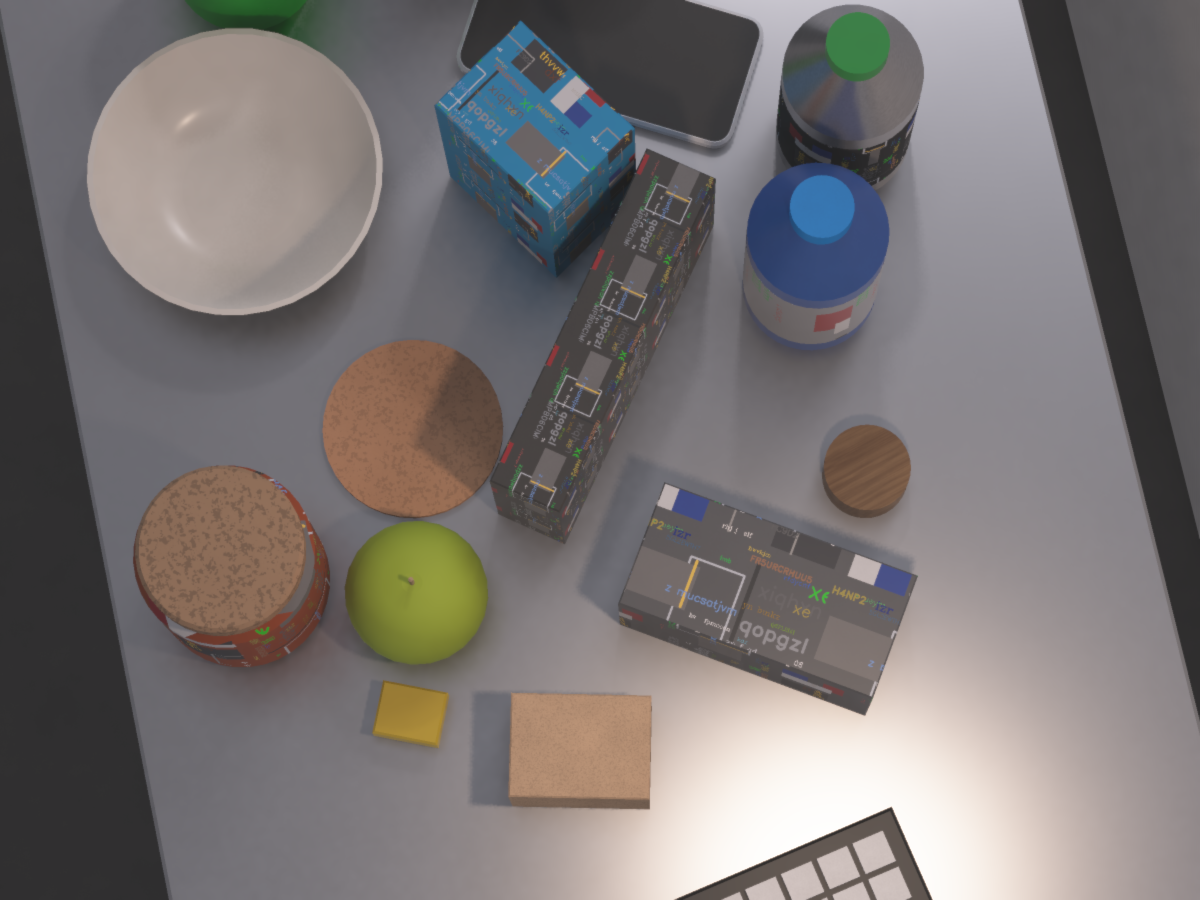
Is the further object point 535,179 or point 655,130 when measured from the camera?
point 655,130

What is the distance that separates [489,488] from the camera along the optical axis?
74.05 inches

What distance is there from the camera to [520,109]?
1.779 m

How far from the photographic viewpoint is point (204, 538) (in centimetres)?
176.9

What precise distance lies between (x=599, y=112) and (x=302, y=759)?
355mm

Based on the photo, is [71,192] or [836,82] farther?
[71,192]

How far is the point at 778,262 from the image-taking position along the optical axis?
1774 mm

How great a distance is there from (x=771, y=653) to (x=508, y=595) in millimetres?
153

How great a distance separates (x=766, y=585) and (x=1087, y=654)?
0.585ft

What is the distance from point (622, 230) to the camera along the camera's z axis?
1.806 m

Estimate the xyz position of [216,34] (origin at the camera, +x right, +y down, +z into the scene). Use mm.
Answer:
(-193, -209, 1885)

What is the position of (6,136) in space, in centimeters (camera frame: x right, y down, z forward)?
(-43.7, -23.1, 276.1)

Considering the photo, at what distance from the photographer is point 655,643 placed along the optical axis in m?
1.865

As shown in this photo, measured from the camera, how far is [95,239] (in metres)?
1.908

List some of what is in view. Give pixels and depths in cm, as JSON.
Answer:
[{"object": "box", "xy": [580, 751], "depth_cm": 180.3}]

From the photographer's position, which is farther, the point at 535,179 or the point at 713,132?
the point at 713,132

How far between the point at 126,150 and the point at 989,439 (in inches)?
18.07

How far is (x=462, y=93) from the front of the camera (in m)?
1.781
